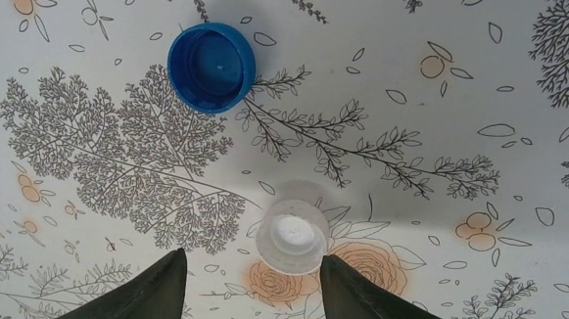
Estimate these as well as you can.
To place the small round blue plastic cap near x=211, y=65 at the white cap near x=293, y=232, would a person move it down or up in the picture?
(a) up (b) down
b
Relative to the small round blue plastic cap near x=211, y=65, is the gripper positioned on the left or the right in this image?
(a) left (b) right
b
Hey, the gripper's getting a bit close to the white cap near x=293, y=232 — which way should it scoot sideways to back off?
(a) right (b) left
b
